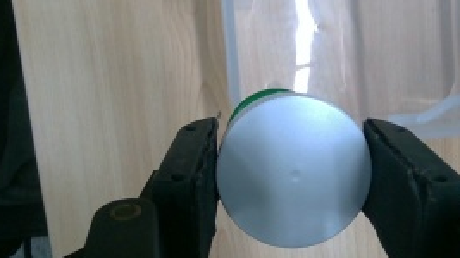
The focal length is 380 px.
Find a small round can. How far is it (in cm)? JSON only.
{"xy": [295, 165], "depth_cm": 9.0}
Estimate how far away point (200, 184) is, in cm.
7.6
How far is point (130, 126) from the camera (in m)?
0.286
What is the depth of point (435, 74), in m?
0.300
